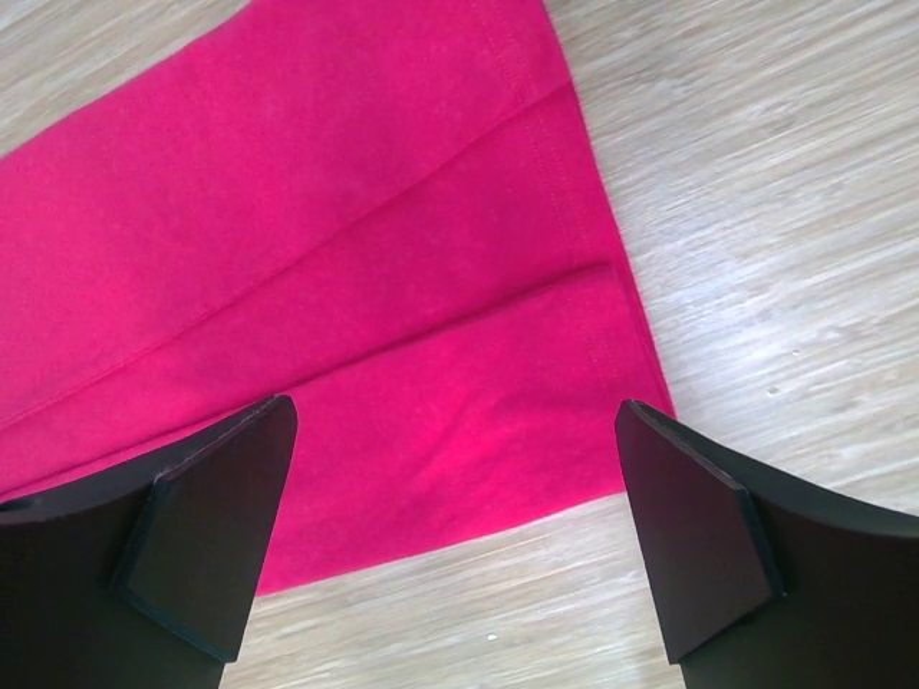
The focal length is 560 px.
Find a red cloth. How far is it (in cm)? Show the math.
Location: (339, 207)
Edge pixels: (215, 30), (368, 564)
Span in pixels = sqrt((368 - 215)**2 + (564 - 30)**2) = 555 px
Physical span ~ 25.9 cm
Depth = focal length * physical span / span in pixels = 560 * 25.9 / 555 = 26.1 cm
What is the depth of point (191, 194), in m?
0.255
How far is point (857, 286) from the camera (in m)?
0.232
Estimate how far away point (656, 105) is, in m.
0.226
